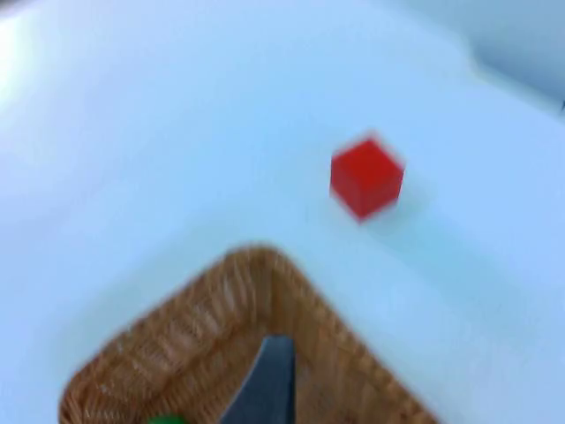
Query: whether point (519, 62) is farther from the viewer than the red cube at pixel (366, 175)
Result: Yes
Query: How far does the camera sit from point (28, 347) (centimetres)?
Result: Looks like 44.3 centimetres.
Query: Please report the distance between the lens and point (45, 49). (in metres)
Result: Somewhere near 0.655 metres.
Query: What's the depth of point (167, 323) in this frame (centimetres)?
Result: Close to 39.3 centimetres.
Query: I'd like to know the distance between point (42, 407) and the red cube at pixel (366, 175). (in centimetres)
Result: Roughly 32.2 centimetres.
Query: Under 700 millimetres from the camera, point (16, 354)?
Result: Yes
